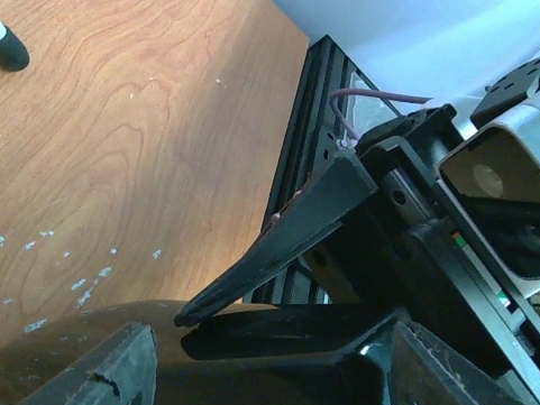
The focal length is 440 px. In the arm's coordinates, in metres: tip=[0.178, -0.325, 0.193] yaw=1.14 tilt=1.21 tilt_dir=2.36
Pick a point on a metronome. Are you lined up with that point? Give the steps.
Metronome: at (247, 390)
Going straight down, the gripper lands at: (198, 374)
Gap right in the picture ≈ 0.009 m
Gap up in the picture ≈ -0.005 m
Picture right, in the arm's axes = (cos(yaw), sin(yaw)) = (cos(1.14), sin(1.14)) = (0.418, 0.909)
Picture up, in the arm's axes = (-sin(yaw), cos(yaw)) = (-0.909, 0.418)
Move = gap right × picture right + gap up × picture up = 0.009 × (0.418, 0.909) + (-0.005) × (-0.909, 0.418) = (0.008, 0.006) m
New position = tip + move = (0.178, -0.325) + (0.008, 0.006) = (0.186, -0.319) m
Distance to move = √(0.008² + 0.006²) = 0.010 m
Lined up (within 0.02 m)? 0.010 < 0.02, so yes
